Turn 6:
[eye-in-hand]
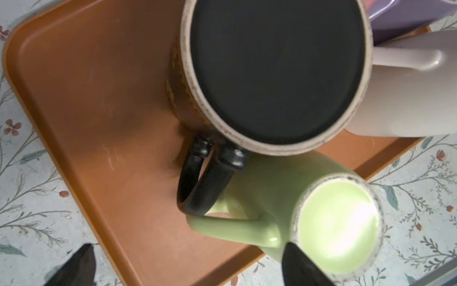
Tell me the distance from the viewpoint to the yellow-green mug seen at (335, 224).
0.146 metres
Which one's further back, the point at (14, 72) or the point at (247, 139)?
the point at (14, 72)
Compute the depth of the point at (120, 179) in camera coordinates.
0.202 metres
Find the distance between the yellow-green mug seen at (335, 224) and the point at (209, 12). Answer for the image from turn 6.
0.125 metres
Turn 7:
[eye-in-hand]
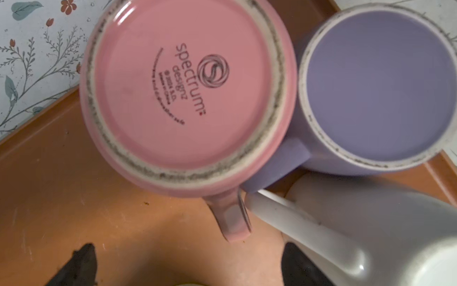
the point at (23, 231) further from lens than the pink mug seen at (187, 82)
yes
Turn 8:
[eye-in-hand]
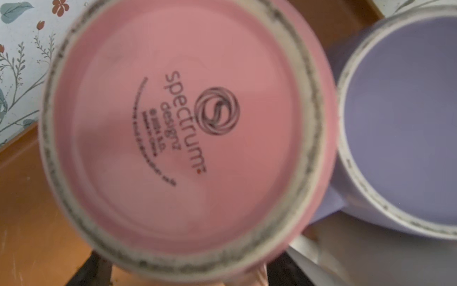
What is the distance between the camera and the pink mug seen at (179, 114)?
0.065 metres
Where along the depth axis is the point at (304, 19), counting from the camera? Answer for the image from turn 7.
0.207 metres
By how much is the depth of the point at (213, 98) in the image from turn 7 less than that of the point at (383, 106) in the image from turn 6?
0.127 metres
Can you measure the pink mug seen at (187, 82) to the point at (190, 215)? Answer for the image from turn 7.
0.136 metres
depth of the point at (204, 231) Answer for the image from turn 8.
0.064 metres
